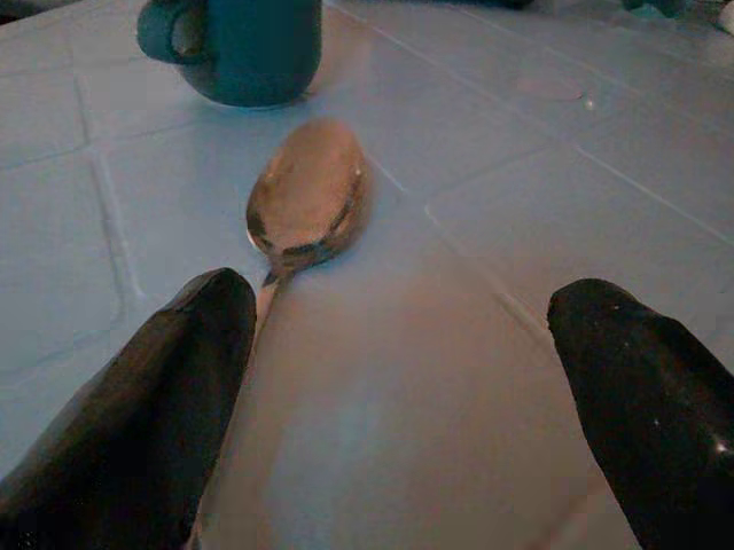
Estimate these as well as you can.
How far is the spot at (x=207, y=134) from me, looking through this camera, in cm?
~21.0 cm
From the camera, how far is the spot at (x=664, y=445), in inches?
~2.6 in
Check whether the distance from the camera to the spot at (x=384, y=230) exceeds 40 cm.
No
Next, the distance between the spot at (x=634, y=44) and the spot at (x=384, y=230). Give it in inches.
~12.5 in
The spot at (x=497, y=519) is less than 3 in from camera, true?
No
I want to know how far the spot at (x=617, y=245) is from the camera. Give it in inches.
~6.7 in
